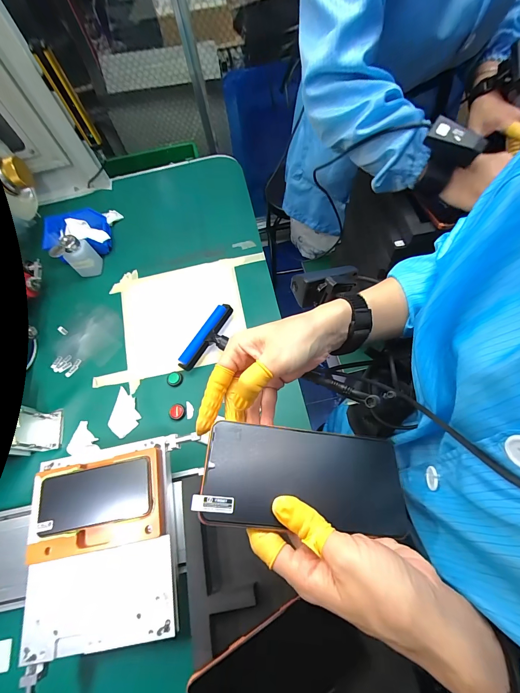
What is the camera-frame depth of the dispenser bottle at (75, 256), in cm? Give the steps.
Edges: (58, 241), (102, 271)
Physical size across the line of sight ≈ 12.8 cm
Apparent size = √((102 - 58)² + (271 - 241)²) = 53 px
Focal length ≈ 300 px
Depth = focal length × physical size / apparent size = 300 × 12.8 / 53 = 72.5 cm
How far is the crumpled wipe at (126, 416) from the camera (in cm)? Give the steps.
Edges: (132, 394), (117, 437)
Physical size across the line of sight ≈ 9.0 cm
Apparent size = √((132 - 117)² + (437 - 394)²) = 46 px
Depth = focal length × physical size / apparent size = 300 × 9.0 / 46 = 58.7 cm
